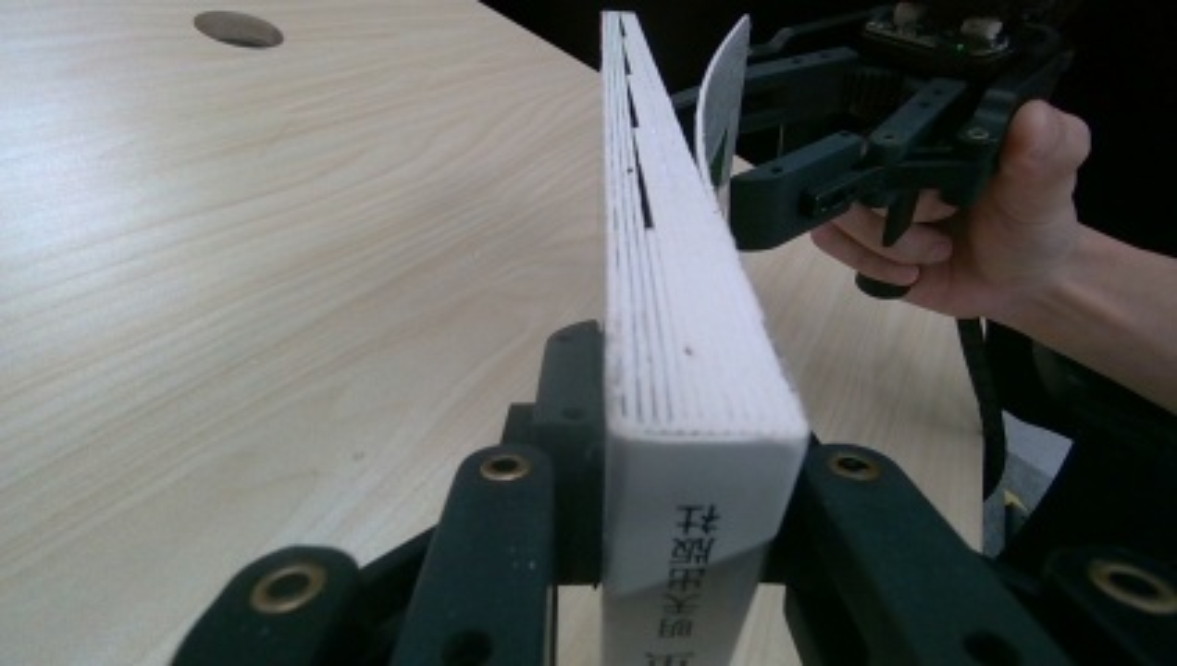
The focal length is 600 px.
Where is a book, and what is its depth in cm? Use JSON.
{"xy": [703, 414], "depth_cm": 5.9}
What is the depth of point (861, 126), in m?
0.229
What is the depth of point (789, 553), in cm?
7.4
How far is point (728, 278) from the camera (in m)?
0.078
